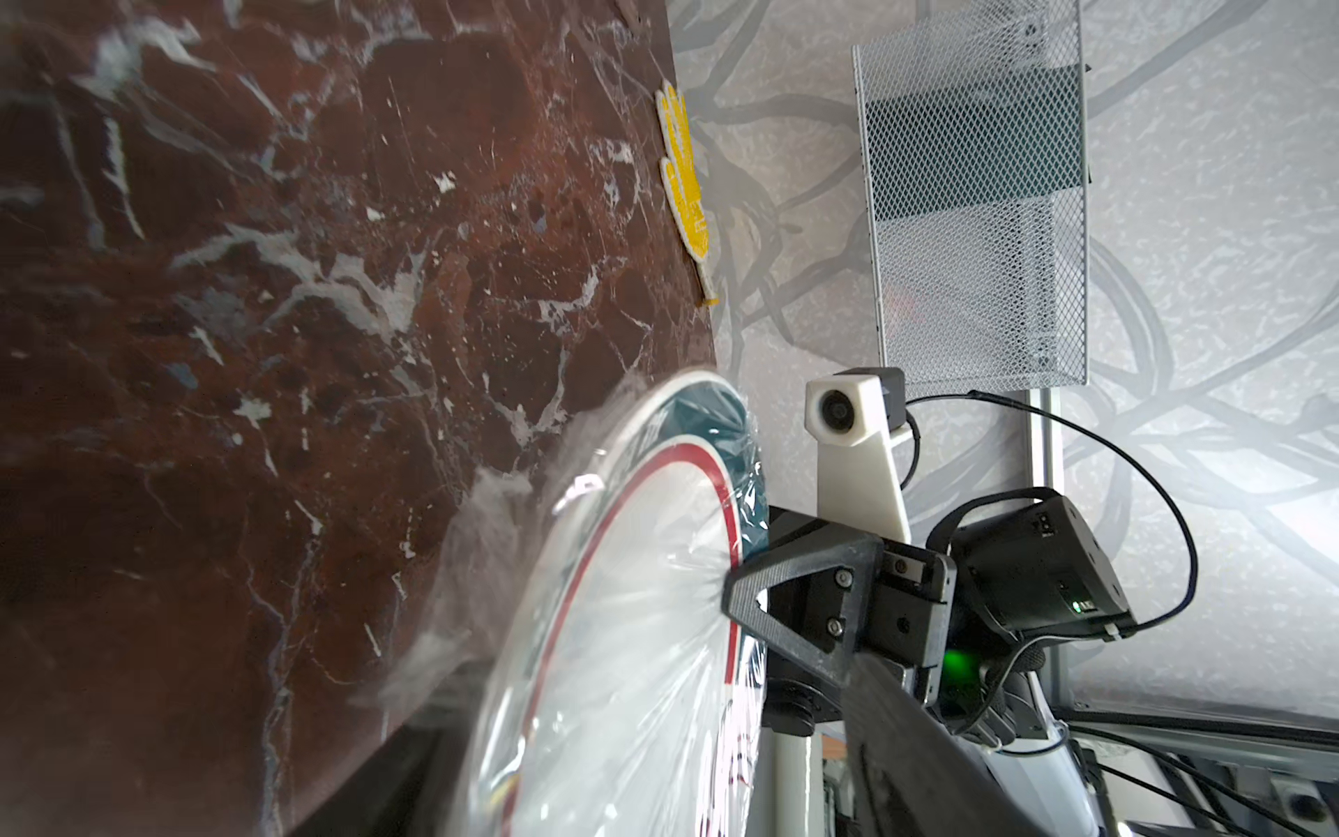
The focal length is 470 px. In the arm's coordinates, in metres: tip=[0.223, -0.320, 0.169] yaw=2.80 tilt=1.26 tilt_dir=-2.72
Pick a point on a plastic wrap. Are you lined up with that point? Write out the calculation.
Plastic wrap: at (676, 478)
Going straight down, the gripper lands at: (242, 628)
Offset right in the image ≈ 0.030 m
Offset up in the image ≈ 0.043 m
Image right, in the arm's axes = (cos(yaw), sin(yaw)) = (cos(2.80), sin(2.80)) = (-0.942, 0.335)
Image up, in the arm's axes = (-sin(yaw), cos(yaw)) = (-0.335, -0.942)
Move = offset right × image right + offset up × image up = 0.030 × (-0.942, 0.335) + 0.043 × (-0.335, -0.942) = (-0.043, -0.030) m
Goal = tip + move = (0.223, -0.320) + (-0.043, -0.030) = (0.180, -0.350) m
Length of the move = √((-0.043)² + (-0.030)²) = 0.052 m
Lined up (within 0.02 m)? 0.052 ≥ 0.02, so no
